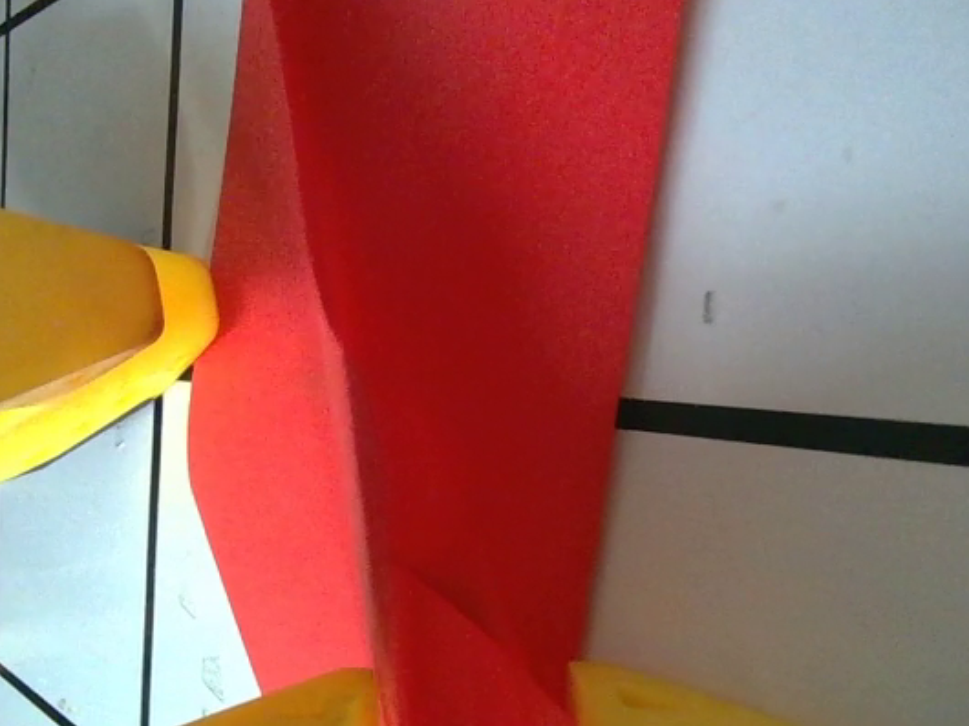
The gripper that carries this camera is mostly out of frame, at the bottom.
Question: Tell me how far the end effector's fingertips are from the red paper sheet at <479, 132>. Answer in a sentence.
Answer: The gap from the gripper tips to the red paper sheet at <479, 132> is around 7.6 cm.

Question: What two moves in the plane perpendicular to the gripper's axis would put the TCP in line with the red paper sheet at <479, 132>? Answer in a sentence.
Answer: To center the red paper sheet at <479, 132> on the tool axis, the gripper moves 0.1 cm to the right and 6.6 cm up.

